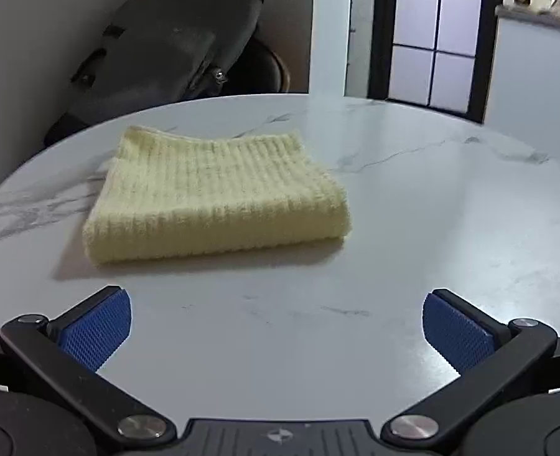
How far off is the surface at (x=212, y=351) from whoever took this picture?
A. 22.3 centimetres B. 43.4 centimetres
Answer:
A
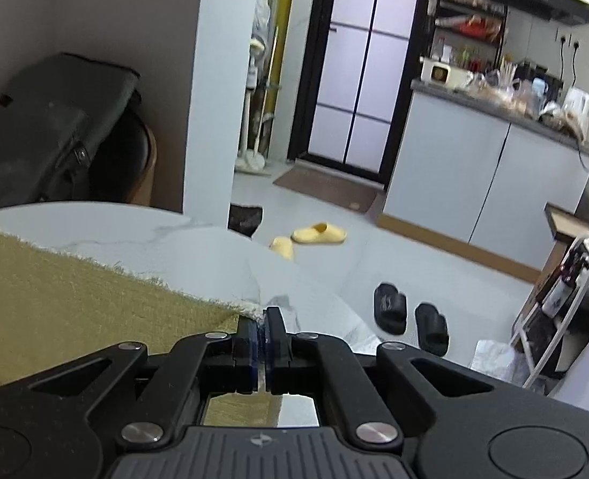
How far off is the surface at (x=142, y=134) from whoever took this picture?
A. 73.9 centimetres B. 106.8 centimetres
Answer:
A
